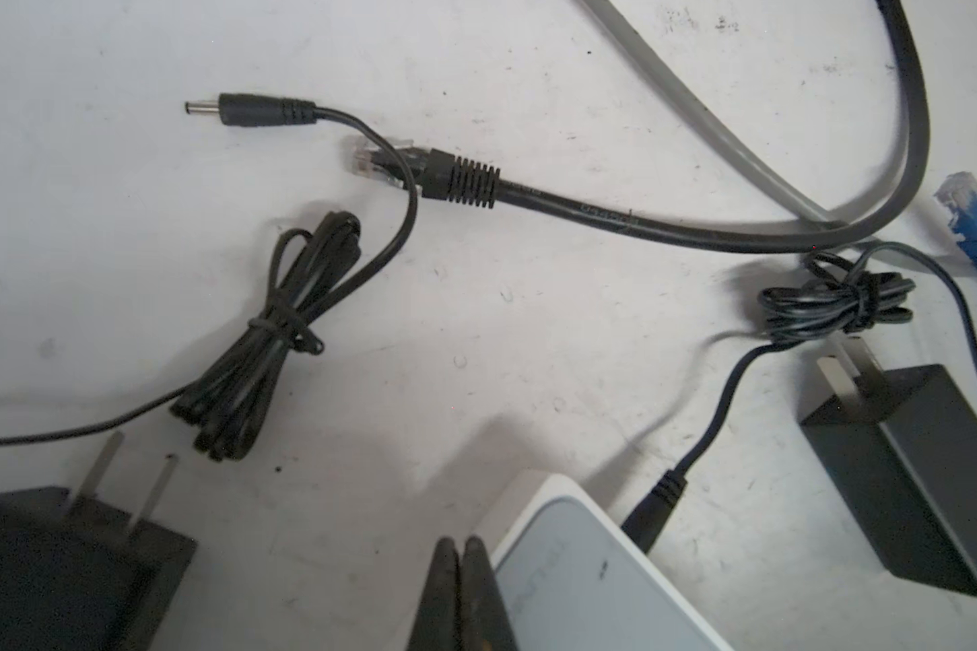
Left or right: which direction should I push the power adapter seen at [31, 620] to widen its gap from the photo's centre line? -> Left
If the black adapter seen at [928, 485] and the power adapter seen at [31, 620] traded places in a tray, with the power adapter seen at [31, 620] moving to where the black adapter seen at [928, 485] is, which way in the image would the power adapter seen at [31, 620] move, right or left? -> Right
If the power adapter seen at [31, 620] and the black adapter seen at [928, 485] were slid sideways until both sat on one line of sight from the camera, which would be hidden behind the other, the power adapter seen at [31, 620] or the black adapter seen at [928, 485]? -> The black adapter
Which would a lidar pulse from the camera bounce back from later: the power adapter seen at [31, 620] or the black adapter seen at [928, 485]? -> The black adapter
